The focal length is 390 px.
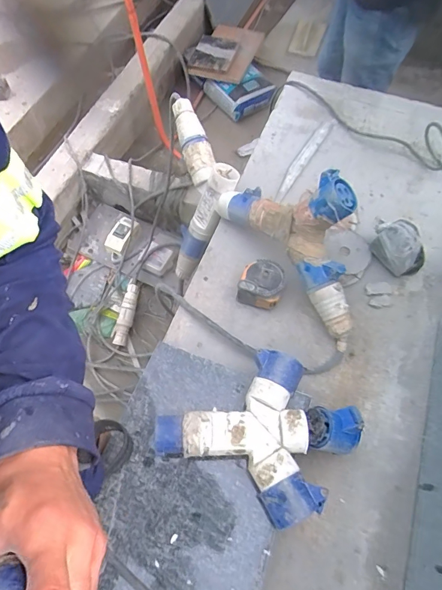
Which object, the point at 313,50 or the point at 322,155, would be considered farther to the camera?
the point at 313,50

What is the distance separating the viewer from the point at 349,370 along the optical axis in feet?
1.810

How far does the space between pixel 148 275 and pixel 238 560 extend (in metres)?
1.047

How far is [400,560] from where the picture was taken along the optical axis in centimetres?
44.4

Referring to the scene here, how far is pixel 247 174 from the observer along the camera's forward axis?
75.3 centimetres

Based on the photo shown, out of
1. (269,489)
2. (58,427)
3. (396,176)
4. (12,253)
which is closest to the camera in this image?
(58,427)

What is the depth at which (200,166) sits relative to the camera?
26.15 inches

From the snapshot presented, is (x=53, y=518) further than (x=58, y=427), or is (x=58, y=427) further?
(x=58, y=427)

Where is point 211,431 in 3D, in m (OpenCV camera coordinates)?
(-0.011, 0.155, 0.442)

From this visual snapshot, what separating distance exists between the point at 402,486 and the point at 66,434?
41.3 cm

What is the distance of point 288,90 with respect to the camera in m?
0.817

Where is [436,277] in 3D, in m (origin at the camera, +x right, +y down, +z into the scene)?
(0.340, -0.028, 0.615)

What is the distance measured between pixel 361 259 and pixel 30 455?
53.8 cm

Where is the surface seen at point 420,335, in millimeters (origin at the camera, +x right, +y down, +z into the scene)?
(293, 59, 571)

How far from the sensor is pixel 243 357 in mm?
556

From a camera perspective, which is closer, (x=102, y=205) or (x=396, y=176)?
(x=396, y=176)

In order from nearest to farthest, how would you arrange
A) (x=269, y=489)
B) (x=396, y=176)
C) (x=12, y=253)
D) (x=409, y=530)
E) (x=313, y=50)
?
(x=12, y=253)
(x=269, y=489)
(x=409, y=530)
(x=396, y=176)
(x=313, y=50)

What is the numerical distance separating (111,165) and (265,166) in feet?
2.816

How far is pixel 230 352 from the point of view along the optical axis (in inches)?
22.15

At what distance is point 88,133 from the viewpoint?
1468mm

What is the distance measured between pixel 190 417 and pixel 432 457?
30.0 cm

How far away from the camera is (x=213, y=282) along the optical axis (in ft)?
2.039

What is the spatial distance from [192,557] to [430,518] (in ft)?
0.881
